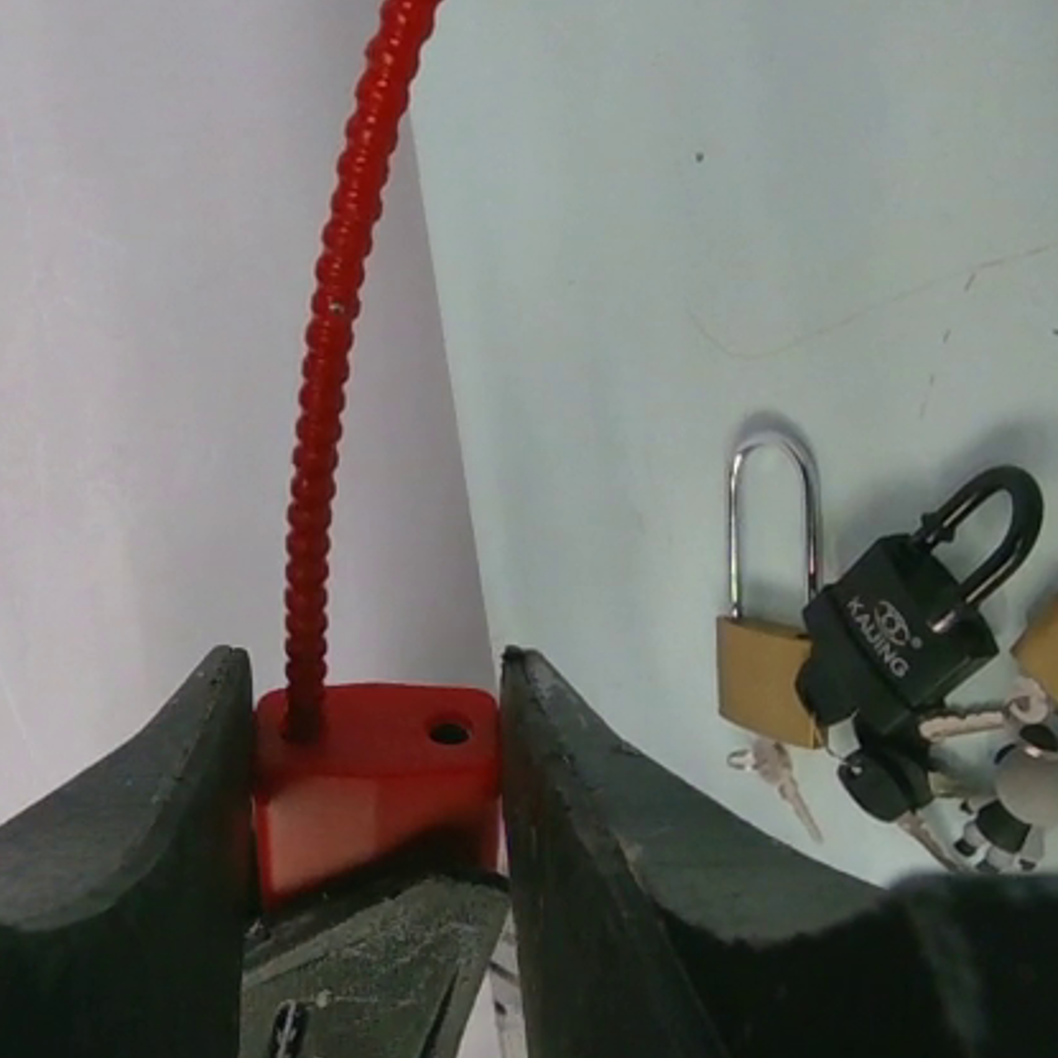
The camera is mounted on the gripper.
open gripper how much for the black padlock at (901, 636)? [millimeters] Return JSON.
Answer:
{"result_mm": 52}
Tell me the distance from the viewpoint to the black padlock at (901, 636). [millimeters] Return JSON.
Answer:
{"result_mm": 373}
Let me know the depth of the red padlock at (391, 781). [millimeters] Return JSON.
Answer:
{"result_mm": 138}
